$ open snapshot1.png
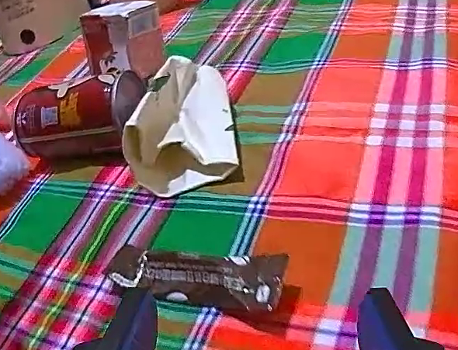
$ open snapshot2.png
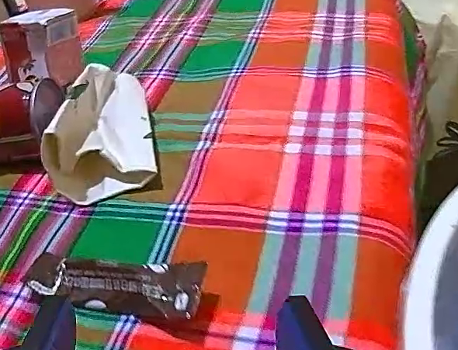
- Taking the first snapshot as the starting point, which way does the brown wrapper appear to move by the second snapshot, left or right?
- left
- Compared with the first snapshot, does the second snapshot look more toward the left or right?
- right
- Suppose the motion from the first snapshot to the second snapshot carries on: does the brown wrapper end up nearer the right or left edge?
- left
